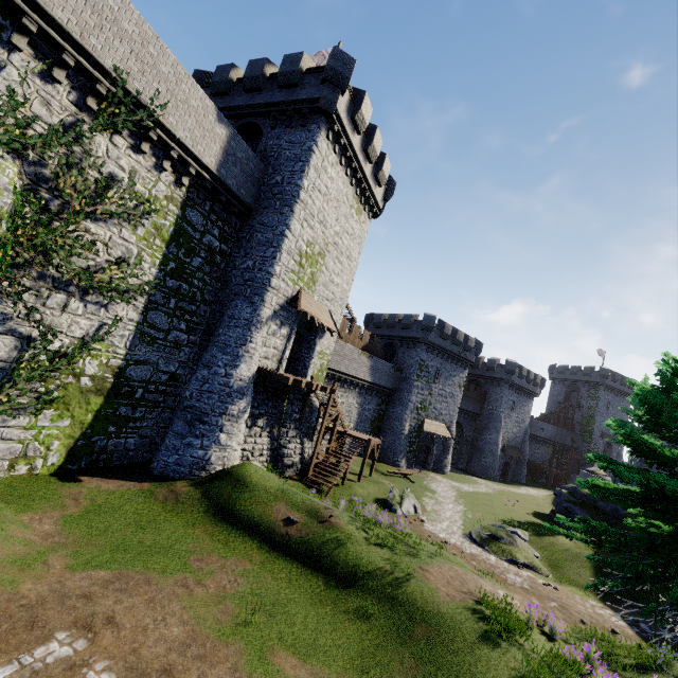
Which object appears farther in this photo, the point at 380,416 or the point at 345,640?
the point at 380,416

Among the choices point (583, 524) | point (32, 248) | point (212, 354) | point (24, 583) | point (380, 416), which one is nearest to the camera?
point (24, 583)

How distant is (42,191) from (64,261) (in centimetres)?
217

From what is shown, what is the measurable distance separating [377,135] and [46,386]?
2241cm

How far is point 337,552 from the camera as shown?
1247 centimetres

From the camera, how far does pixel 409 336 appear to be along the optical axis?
39500mm

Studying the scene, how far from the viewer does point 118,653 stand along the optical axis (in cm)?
678

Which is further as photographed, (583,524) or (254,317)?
(254,317)

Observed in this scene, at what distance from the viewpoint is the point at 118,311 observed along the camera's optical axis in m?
13.6

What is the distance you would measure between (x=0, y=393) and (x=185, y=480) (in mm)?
7188

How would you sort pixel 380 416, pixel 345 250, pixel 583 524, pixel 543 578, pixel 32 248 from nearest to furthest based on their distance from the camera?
pixel 583 524 < pixel 32 248 < pixel 543 578 < pixel 345 250 < pixel 380 416

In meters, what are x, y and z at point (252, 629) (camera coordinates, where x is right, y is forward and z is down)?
(-2.23, 8.74, 7.50)

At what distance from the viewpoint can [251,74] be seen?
64.4ft

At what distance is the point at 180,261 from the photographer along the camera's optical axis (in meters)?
15.7

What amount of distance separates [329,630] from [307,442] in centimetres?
1437

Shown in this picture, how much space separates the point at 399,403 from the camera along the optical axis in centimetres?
3762

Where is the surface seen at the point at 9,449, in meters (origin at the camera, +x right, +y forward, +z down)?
(-11.00, 11.30, 3.69)

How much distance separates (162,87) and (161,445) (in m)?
14.9

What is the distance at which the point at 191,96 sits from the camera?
45.8 feet

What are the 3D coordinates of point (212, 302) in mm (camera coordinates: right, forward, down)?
(-6675, 17875, -1927)

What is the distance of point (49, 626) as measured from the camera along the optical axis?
6805mm

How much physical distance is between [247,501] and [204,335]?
27.6 feet

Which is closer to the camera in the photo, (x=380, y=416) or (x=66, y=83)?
(x=66, y=83)
